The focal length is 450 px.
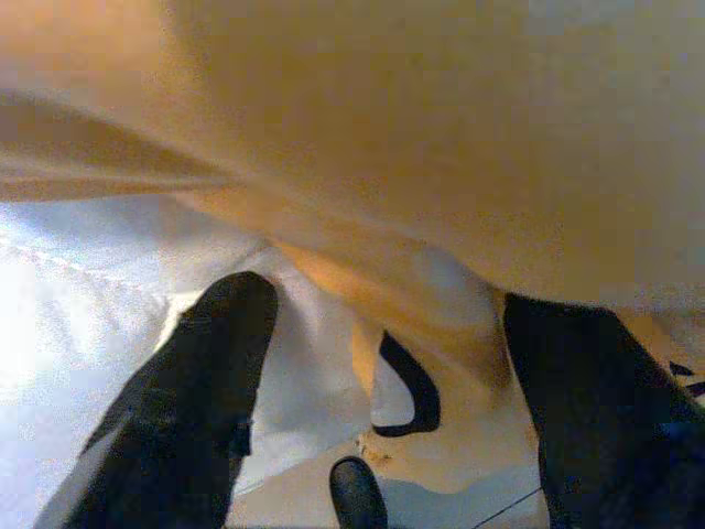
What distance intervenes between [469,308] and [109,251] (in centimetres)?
7.5

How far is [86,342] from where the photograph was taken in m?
0.103

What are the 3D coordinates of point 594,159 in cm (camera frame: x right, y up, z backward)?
(3.3, 1.4, -6.1)

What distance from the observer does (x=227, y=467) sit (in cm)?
7.3

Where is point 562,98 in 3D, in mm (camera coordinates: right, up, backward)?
(27, 22, -59)

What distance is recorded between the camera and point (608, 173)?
6.2 centimetres

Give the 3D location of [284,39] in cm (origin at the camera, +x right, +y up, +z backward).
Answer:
(-1.0, 3.0, -6.0)

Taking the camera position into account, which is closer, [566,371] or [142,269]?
[566,371]

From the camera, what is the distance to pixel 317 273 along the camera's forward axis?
0.303 feet

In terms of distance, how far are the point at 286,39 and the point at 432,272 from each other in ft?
0.137

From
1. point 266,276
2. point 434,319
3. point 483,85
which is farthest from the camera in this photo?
point 266,276

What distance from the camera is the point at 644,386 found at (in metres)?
0.062

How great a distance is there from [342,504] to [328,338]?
0.602m

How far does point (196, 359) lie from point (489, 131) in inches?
2.18

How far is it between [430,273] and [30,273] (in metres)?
0.084

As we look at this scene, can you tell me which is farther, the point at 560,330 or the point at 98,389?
the point at 98,389

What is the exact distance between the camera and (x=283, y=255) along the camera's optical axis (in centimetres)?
9.9

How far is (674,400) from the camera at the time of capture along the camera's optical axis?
60mm

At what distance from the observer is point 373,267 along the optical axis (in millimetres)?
77

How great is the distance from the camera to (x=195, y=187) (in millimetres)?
73

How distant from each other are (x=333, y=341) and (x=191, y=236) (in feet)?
0.140

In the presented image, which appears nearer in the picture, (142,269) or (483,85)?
(483,85)

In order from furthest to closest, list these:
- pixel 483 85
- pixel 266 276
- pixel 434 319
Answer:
pixel 266 276 → pixel 434 319 → pixel 483 85
